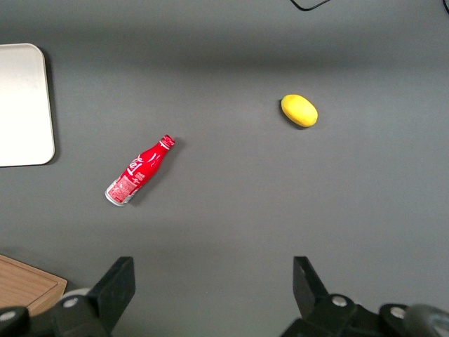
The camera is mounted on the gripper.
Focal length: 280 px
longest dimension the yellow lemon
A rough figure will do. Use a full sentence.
End to end, the yellow lemon spans about 0.08 meters.

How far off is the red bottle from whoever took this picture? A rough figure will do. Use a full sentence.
The distance between the lens and the red bottle is 0.54 meters.

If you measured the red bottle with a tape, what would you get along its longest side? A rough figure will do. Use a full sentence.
The estimated length of the red bottle is 0.18 meters.

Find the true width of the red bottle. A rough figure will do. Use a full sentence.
Measured across, the red bottle comes to 0.05 meters.

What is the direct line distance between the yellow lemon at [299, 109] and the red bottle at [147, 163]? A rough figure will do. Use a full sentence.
The vector from the yellow lemon at [299, 109] to the red bottle at [147, 163] has a length of 0.31 meters.

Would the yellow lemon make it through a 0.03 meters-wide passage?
No.

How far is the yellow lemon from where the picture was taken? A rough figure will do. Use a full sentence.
The depth of the yellow lemon is 0.54 meters.

